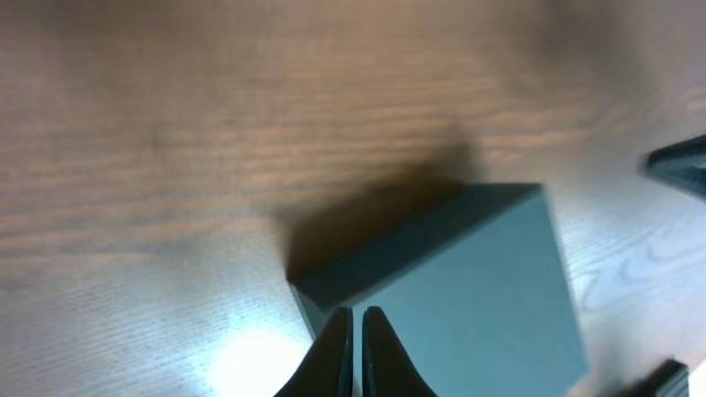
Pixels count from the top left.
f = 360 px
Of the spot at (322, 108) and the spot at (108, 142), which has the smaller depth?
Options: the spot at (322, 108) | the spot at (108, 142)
the spot at (108, 142)
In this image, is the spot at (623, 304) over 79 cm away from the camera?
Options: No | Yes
No
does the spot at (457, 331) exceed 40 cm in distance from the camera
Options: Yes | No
No
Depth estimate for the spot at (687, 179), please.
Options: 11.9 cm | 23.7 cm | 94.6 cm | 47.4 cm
23.7 cm
